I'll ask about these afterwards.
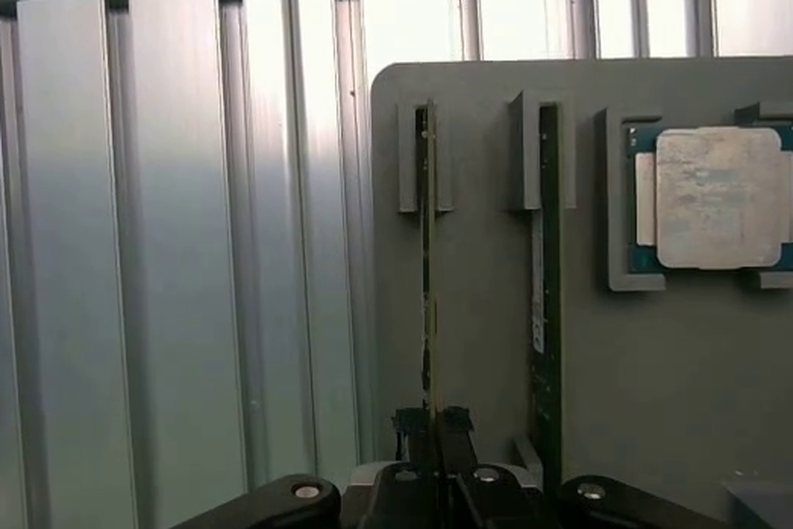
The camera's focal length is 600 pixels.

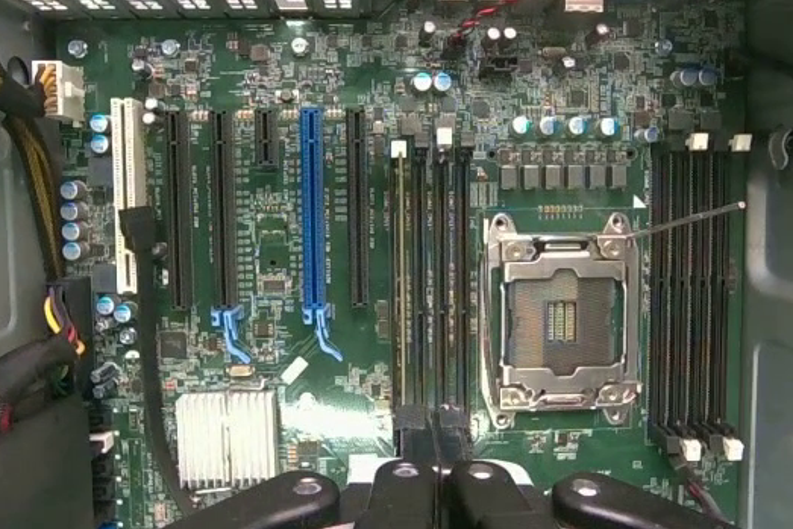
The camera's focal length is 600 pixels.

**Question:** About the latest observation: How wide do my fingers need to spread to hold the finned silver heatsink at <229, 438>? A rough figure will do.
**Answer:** 2 inches.

